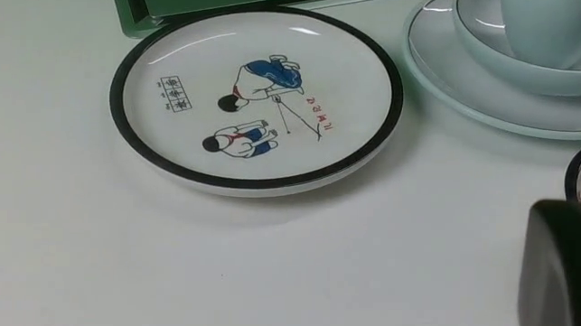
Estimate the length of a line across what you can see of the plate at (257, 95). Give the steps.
Physical size ≈ 18.6 cm
Opposite edges: (110, 102), (402, 102)
Apparent size = 402 − 110 = 292 px
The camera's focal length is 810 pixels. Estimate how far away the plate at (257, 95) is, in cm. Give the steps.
Depth = focal length × physical size / apparent size = 810 × 18.6 / 292 = 51.6 cm
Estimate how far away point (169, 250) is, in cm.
45.3
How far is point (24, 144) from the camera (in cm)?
52.4
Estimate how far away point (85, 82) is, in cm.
57.5
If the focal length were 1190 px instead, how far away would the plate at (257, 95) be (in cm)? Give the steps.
Depth = focal length × physical size / apparent size = 1190 × 18.6 / 292 = 75.8 cm
